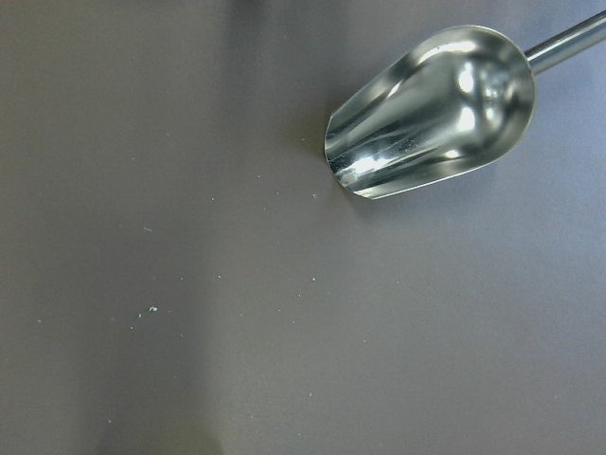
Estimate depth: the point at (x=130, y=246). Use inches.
12.3in.
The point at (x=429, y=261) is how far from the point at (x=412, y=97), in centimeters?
12.2cm.
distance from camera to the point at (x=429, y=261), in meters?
0.335m.
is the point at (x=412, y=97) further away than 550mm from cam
No.
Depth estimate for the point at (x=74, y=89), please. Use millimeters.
308mm.
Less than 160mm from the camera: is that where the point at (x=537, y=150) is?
No.
